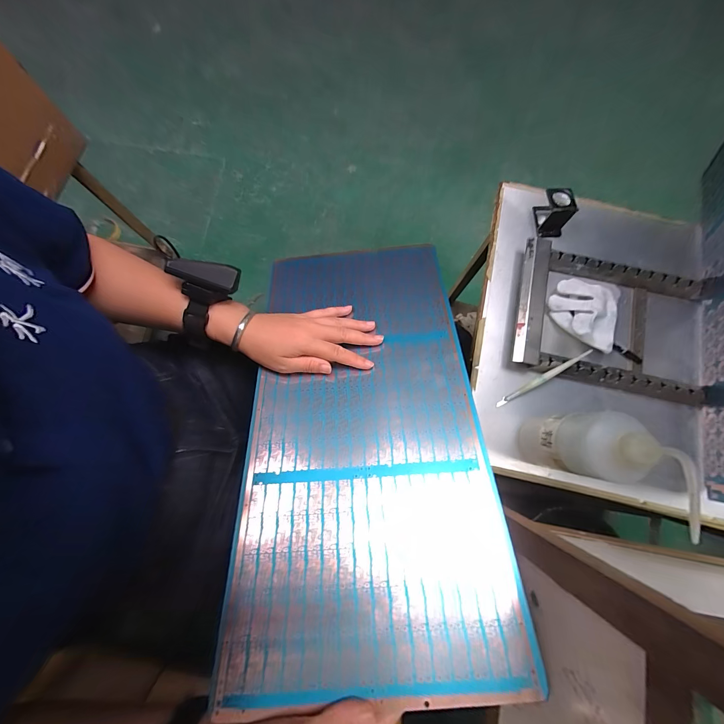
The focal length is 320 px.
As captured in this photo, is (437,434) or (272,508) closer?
(272,508)

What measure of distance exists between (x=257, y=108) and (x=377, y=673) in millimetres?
1649

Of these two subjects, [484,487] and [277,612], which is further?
[484,487]

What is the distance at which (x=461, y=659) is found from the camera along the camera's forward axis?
0.24m

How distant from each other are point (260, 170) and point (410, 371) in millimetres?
1041

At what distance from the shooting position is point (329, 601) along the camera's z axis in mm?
263

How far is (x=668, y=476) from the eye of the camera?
0.44m

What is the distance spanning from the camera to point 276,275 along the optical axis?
48.3 centimetres

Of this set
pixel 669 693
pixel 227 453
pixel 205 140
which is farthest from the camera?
pixel 205 140

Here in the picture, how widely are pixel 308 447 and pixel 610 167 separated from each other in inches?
70.80

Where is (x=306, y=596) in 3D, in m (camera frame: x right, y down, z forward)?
(-0.047, 0.197, 0.266)

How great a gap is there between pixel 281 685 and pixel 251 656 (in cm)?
3.0

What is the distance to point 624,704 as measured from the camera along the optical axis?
0.18m

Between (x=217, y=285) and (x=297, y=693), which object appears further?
(x=217, y=285)

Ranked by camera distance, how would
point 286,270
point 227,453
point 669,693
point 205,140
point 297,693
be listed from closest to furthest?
1. point 669,693
2. point 297,693
3. point 227,453
4. point 286,270
5. point 205,140

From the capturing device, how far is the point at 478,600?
26.3cm

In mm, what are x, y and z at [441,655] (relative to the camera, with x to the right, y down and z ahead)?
(62, 227, 245)

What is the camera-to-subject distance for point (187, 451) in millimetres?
356

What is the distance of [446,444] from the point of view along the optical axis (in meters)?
0.33

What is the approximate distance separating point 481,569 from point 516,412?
24.7 cm

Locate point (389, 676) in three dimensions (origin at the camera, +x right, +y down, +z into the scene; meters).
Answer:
(0.021, 0.236, 0.237)

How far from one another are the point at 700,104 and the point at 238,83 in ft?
5.73

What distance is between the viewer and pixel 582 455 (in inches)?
13.15
